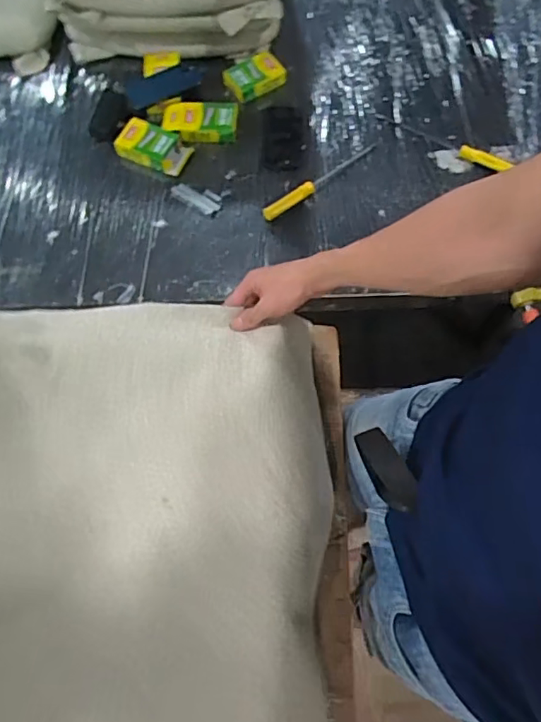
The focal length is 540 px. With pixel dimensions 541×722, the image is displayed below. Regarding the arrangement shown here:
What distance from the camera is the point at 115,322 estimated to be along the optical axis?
65.4 centimetres

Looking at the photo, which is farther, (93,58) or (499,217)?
(93,58)

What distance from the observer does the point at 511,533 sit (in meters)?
0.30

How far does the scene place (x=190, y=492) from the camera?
590 mm

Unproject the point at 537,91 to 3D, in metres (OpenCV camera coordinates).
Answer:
(0.570, -0.576, 1.147)

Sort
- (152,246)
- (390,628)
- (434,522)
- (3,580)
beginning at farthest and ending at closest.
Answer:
(152,246), (3,580), (390,628), (434,522)

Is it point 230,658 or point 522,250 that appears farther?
point 230,658

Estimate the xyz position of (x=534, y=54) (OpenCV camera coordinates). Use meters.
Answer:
(0.597, -0.693, 1.211)

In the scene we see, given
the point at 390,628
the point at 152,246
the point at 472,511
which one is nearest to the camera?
the point at 472,511

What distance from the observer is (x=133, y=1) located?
1.13 meters

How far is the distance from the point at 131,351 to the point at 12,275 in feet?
1.77

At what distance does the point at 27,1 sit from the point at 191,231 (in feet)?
2.23

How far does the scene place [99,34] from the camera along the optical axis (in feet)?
3.94

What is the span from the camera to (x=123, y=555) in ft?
1.88

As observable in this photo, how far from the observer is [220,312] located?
0.67 meters

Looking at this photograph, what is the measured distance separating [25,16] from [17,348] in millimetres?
1005

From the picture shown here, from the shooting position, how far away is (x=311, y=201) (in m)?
1.07

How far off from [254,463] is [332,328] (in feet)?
0.79

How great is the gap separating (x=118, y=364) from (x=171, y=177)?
60.6 cm

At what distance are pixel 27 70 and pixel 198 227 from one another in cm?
60.8

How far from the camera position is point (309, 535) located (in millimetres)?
574

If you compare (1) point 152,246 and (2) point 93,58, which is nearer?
(1) point 152,246

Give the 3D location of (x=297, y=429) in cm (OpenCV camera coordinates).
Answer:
(3.1, 7.9, 61.5)
